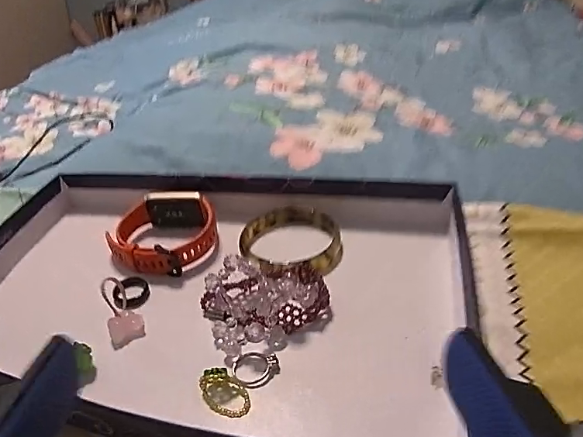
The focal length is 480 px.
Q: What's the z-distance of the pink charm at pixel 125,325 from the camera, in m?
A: Approximately 0.245 meters.
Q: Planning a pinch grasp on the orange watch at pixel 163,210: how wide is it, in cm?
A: Approximately 6.9 centimeters.
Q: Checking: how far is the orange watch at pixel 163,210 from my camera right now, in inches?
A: Approximately 12.7 inches.
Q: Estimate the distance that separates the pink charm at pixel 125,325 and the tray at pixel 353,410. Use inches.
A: Approximately 5.0 inches.
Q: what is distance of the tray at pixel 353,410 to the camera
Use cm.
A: Approximately 19.3 centimeters.
